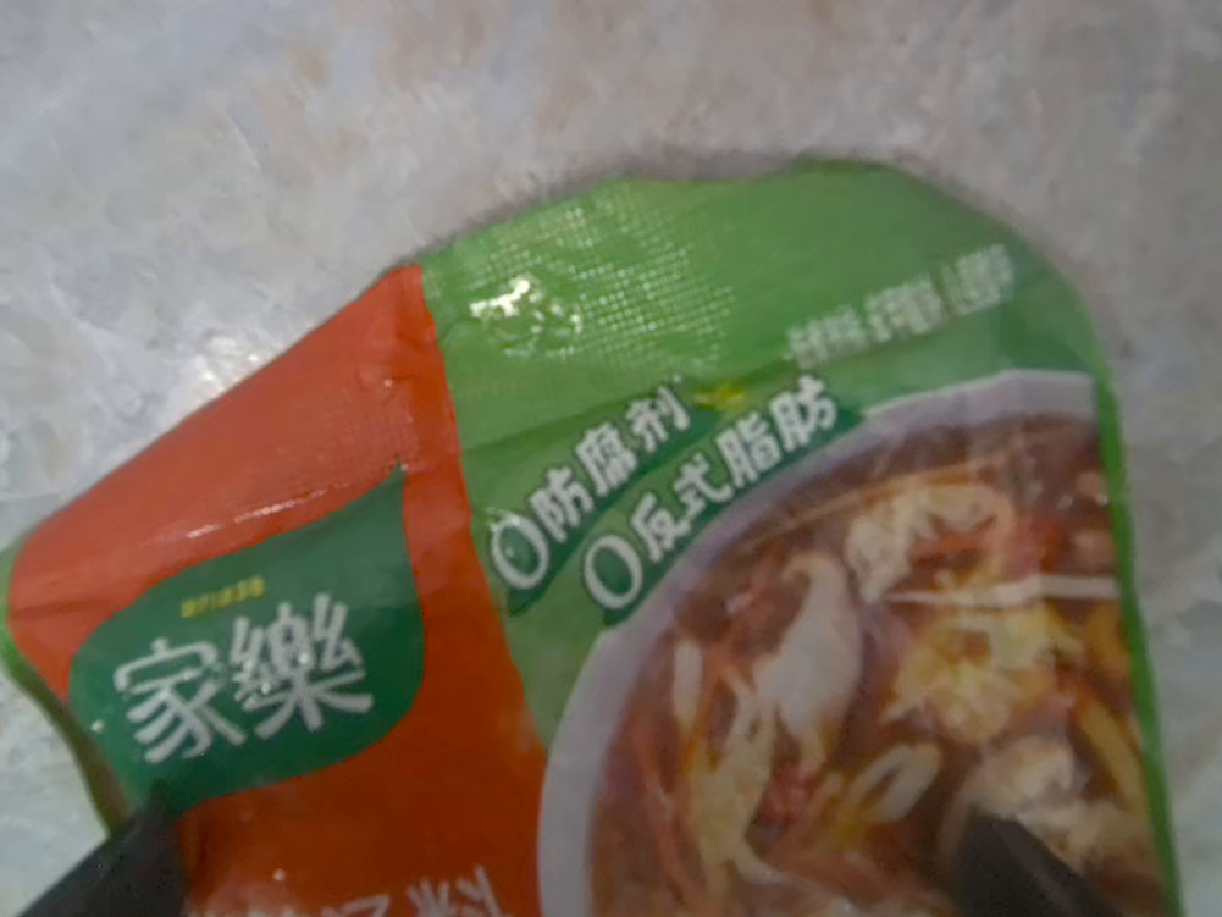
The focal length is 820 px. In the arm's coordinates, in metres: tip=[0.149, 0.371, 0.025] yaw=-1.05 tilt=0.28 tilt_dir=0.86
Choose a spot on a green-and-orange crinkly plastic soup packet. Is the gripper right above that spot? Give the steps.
Green-and-orange crinkly plastic soup packet: at (575, 628)
Where the gripper would land: (563, 863)
Gap right in the image ~ 0.002 m
Gap up in the image ~ 0.029 m
Image right, in the arm's axes = (cos(yaw), sin(yaw)) = (cos(-1.05), sin(-1.05)) = (0.498, -0.867)
Image up, in the arm's axes = (-sin(yaw), cos(yaw)) = (0.867, 0.498)
Move = gap right * image right + gap up * image up = 0.002 * (0.498, -0.867) + 0.029 * (0.867, 0.498) = (0.026, 0.013) m
Goal = tip + move = (0.149, 0.371) + (0.026, 0.013) = (0.175, 0.384) m
Length of the move = sqrt(0.026**2 + 0.013**2) = 0.029 m
Lined up (within 0.02 m)? 0.029 >= 0.02, so no
